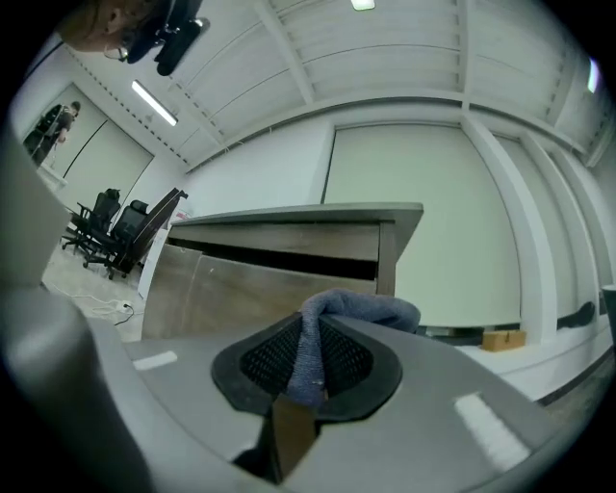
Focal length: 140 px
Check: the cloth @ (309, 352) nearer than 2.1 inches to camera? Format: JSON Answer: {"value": false}
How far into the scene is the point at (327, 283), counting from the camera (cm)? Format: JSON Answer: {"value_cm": 15.9}
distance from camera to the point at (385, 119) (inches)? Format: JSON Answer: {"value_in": 48.3}
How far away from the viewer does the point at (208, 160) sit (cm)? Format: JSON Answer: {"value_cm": 250.4}
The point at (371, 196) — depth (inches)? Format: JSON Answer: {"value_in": 40.0}
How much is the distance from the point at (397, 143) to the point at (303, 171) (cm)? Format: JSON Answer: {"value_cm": 95.3}
